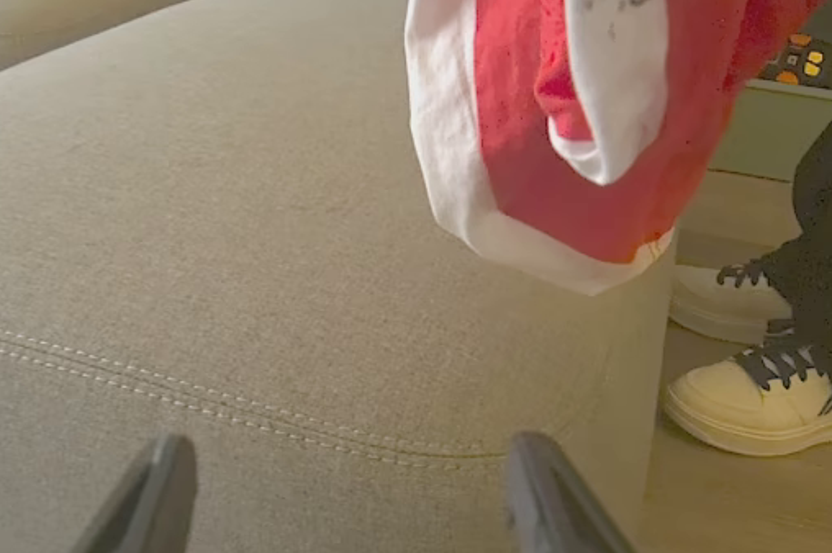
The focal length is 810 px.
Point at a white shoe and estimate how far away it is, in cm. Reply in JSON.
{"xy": [752, 404], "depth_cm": 89.0}
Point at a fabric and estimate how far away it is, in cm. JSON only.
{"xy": [112, 252], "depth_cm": 39.5}
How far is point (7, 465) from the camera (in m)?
0.383
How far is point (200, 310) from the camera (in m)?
0.369
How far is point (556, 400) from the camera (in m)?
0.360
